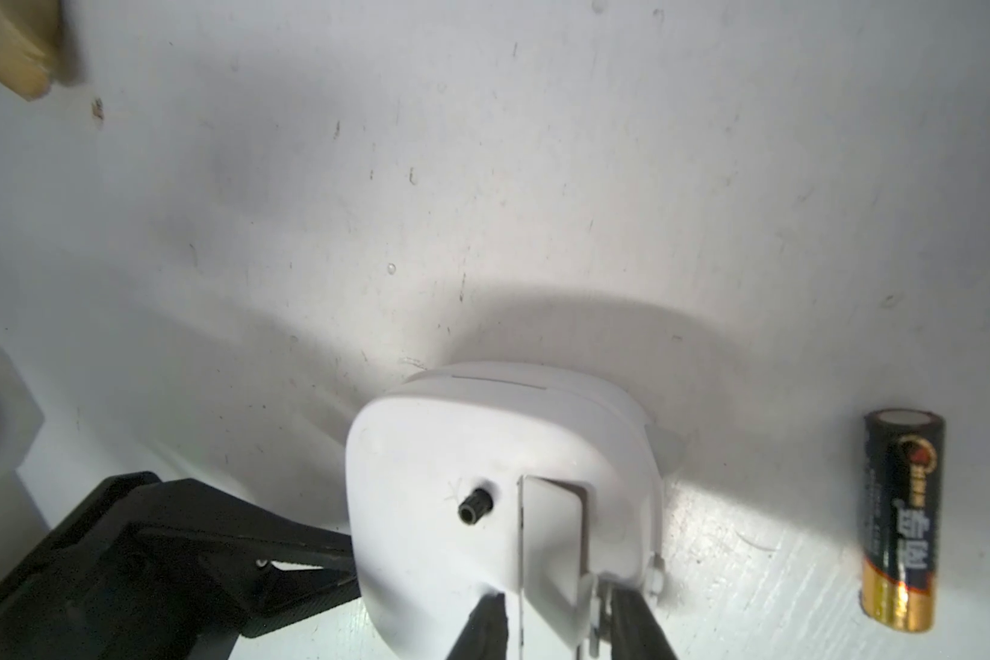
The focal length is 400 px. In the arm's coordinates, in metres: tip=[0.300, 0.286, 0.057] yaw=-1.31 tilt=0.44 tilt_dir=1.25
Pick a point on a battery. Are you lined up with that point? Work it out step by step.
Battery: at (903, 432)
Spot straight below the gripper: (544, 588)
Error right in the picture ≈ 0.075 m
Error up in the picture ≈ 0.040 m
Picture right, in the arm's axes = (cos(yaw), sin(yaw)) = (cos(-1.31), sin(-1.31)) = (0.258, -0.966)
Picture up, in the arm's axes = (-sin(yaw), cos(yaw)) = (0.966, 0.258)
Move = error right · picture right + error up · picture up = 0.075 · (0.258, -0.966) + 0.040 · (0.966, 0.258) = (0.058, -0.062) m
Goal = tip + move = (0.300, 0.286) + (0.058, -0.062) = (0.358, 0.224) m
Distance to move = √(0.058² + (-0.062)²) = 0.085 m
Lined up (within 0.02 m)? 0.085 ≥ 0.02, so no
